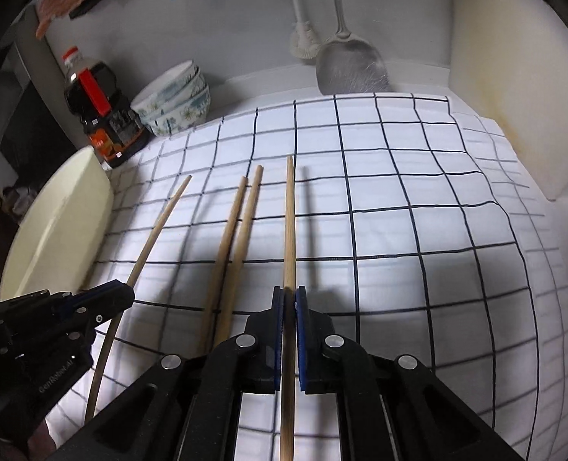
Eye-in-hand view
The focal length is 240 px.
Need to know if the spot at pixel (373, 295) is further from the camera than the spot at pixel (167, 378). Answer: yep
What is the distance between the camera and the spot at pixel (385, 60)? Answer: 28.8 cm
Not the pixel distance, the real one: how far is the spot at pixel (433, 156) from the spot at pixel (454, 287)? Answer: 13.8 cm
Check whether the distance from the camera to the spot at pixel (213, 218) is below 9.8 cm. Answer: nope
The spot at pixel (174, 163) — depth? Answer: 27.2 cm
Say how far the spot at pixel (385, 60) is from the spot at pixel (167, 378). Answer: 45.0 cm
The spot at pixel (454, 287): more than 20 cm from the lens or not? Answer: nope
